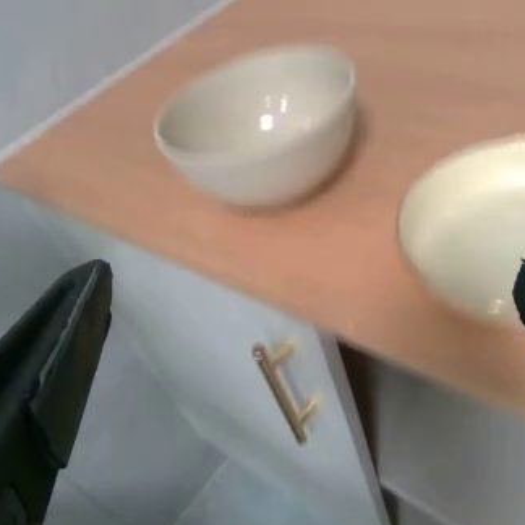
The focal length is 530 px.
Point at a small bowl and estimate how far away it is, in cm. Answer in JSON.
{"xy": [253, 128], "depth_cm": 43.2}
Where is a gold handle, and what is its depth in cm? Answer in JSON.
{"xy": [268, 362], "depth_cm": 41.0}
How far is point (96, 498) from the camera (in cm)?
89.6
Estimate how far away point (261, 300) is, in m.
0.316
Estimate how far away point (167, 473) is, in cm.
101.4
